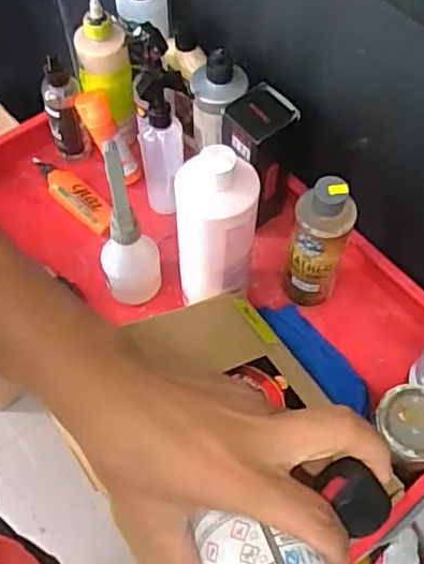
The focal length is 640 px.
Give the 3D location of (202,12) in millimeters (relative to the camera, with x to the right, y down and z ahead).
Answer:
(-11, -325, 771)

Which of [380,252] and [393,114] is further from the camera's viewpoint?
[380,252]

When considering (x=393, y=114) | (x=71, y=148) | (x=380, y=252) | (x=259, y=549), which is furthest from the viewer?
(x=71, y=148)

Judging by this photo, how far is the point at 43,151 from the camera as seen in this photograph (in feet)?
2.802

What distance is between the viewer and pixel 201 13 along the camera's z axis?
30.42 inches

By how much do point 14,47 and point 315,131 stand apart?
63.5 centimetres

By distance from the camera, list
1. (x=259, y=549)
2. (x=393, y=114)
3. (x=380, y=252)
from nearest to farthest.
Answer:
(x=259, y=549) → (x=393, y=114) → (x=380, y=252)

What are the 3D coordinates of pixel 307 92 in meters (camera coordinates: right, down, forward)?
(0.104, -0.205, 0.688)

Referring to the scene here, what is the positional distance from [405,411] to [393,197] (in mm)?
221

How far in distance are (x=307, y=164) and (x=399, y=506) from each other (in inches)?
15.12

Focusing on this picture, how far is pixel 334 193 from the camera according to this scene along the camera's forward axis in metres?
0.608

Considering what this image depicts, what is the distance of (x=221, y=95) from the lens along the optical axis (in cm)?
68.9

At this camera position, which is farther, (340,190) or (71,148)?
(71,148)

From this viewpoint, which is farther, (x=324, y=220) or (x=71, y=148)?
(x=71, y=148)

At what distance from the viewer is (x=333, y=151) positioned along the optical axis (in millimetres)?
696

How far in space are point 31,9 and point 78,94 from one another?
0.371 metres

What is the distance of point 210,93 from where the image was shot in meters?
0.688

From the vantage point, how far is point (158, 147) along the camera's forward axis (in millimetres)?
729

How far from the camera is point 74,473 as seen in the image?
1.353 m

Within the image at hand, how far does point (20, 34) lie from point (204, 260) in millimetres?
676

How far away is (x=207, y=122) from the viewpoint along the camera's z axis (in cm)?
73.3

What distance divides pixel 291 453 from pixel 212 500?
4.4 centimetres

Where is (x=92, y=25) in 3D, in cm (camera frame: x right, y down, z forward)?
(-13.5, -29.3, 73.1)
